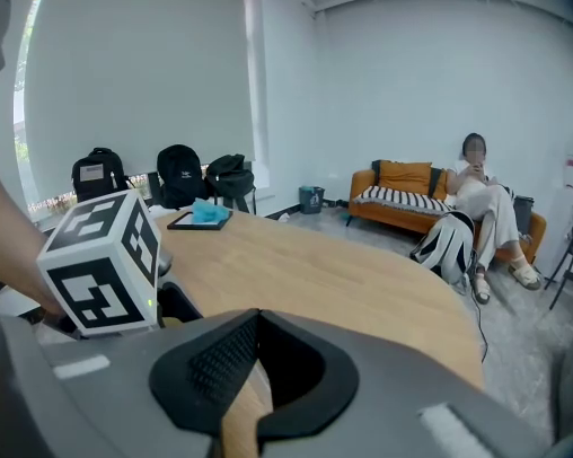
<question>From this vantage point, how far off is the spot at <205, 228>? I need it in cm.</question>
<answer>50.9 centimeters</answer>
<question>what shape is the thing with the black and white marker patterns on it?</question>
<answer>a cube</answer>
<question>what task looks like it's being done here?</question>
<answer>it's not clear, but someone seems to be working with grippers at a wooden table that has a blue item on a dark tray.</answer>
<question>So how far is the spot at <311, 140> from the sofa at <410, 186>? I need it in cm.</question>
<answer>119.1 centimeters</answer>
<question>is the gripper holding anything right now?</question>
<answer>no, there's nothing visible between its black jaws.</answer>
<question>Am I right that the spot at <264, 379> is closer to the camera than the sofa at <410, 186>, or not? Reply YES or NO.</question>
<answer>YES</answer>
<question>i need the depth for the spot at <311, 140>
I need it in cm.</question>
<answer>190.6 centimeters</answer>
